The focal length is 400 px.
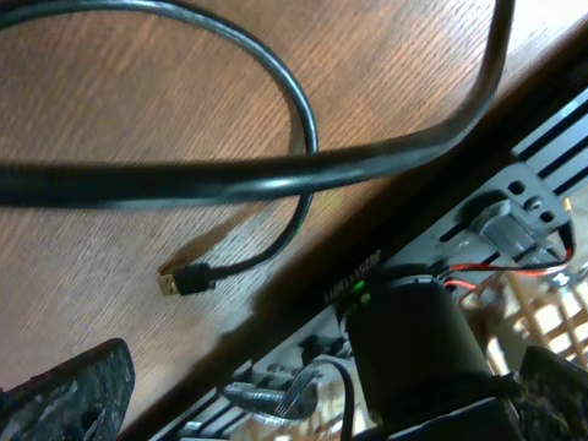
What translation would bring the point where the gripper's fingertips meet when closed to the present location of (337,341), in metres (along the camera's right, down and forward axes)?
(0.020, 0.042, 0.157)

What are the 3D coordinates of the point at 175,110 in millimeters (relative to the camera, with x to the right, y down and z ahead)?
(-45, -43, 158)

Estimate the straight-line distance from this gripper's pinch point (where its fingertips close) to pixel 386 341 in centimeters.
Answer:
10.2

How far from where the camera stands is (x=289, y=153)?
0.603 ft

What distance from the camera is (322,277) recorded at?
9.57 inches

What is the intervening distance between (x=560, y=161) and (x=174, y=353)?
10.24 inches

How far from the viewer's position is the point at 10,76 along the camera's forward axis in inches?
5.60

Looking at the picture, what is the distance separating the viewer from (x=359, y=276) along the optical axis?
0.694 ft

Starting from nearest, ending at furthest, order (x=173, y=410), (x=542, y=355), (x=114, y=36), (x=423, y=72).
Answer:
(x=542, y=355) → (x=114, y=36) → (x=423, y=72) → (x=173, y=410)

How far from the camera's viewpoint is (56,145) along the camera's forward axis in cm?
16.2

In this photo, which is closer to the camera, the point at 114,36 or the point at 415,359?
the point at 114,36

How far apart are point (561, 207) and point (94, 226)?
8.97 inches

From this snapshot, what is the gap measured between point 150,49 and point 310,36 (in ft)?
0.185

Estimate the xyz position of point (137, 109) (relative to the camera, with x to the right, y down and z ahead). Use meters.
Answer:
(-0.059, -0.042, 0.156)

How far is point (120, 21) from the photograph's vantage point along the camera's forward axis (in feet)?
0.440

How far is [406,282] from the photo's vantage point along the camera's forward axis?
19.6 cm

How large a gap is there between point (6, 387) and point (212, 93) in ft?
0.841

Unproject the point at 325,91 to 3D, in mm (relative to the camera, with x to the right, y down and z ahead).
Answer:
(13, -52, 161)

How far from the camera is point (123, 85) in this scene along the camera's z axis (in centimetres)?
14.9

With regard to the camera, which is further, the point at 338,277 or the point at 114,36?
the point at 338,277

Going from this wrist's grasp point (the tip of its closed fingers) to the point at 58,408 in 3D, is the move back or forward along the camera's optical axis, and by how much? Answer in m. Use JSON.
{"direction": "back", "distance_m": 0.020}

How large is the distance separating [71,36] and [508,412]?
0.638 ft

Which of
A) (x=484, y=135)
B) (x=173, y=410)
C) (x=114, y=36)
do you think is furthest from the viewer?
(x=173, y=410)

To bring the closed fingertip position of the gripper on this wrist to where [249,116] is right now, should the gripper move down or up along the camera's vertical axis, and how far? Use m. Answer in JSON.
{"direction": "up", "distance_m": 0.077}

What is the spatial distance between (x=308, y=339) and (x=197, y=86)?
0.529ft

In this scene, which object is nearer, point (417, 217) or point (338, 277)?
point (417, 217)

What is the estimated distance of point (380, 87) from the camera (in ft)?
0.533
